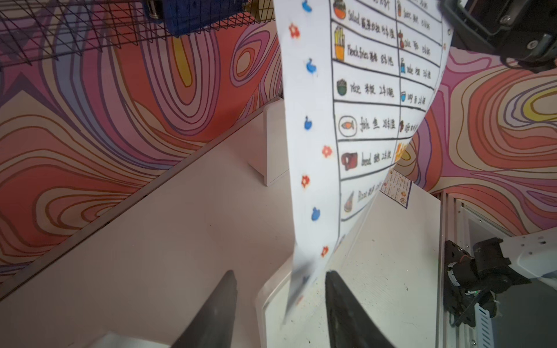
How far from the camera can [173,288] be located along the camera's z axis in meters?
0.372

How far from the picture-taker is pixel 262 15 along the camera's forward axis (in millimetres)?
263

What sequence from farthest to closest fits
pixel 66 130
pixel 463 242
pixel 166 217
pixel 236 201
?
pixel 463 242 > pixel 236 201 > pixel 166 217 > pixel 66 130

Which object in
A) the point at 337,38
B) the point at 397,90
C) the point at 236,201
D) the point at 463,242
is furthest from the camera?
the point at 463,242

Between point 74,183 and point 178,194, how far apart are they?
0.181m

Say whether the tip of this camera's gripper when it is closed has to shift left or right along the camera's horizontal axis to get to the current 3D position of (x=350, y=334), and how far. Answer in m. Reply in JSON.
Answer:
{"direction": "right", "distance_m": 0.023}

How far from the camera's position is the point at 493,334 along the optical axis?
465 millimetres

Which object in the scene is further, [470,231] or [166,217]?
[470,231]

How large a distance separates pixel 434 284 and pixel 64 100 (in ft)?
2.760

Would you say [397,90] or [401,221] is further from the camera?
[401,221]

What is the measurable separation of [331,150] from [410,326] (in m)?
0.543

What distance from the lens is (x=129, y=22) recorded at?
0.305 meters

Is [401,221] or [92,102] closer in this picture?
[92,102]

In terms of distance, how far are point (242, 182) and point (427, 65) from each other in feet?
1.501

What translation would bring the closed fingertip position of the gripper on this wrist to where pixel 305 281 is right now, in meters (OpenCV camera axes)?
(0.016, 0.012, 0.022)

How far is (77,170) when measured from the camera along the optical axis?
347 millimetres

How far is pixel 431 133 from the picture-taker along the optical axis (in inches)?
25.31

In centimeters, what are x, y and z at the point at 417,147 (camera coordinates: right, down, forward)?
(49.0, -7.9, 69.4)

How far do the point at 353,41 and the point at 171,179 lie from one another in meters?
0.515

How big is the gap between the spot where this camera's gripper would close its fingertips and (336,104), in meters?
0.086

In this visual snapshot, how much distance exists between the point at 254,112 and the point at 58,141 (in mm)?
542

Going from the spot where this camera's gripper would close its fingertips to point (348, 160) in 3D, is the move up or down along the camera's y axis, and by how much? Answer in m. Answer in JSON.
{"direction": "up", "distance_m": 0.056}

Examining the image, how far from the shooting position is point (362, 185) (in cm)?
11.9

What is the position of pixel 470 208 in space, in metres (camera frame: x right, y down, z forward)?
(0.695, 0.126, 0.706)

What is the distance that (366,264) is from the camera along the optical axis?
1.605 ft

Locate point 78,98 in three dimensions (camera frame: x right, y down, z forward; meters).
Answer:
(-0.312, -0.106, 0.301)

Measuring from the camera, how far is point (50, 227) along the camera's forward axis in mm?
354
